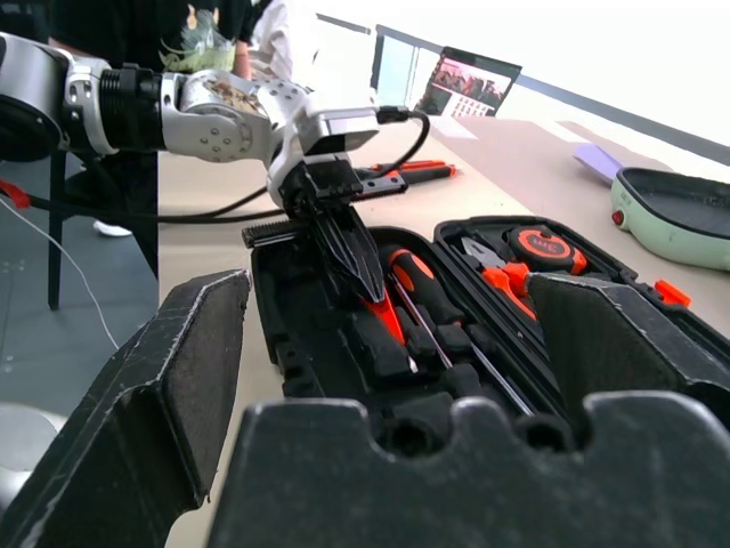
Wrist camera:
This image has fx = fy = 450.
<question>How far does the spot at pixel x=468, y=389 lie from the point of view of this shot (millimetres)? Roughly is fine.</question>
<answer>242 mm</answer>
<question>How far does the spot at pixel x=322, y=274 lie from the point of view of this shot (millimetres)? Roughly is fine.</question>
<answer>321 mm</answer>
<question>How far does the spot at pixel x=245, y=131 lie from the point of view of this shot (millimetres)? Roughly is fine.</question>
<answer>330 mm</answer>
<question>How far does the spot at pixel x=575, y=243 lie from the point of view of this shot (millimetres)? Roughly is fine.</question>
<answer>401 mm</answer>
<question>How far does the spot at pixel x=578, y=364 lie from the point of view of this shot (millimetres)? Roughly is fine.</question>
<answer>82 mm</answer>
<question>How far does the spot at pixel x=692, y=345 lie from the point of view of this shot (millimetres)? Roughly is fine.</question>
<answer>62 mm</answer>
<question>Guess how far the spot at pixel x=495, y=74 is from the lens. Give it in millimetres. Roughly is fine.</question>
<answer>1087 mm</answer>
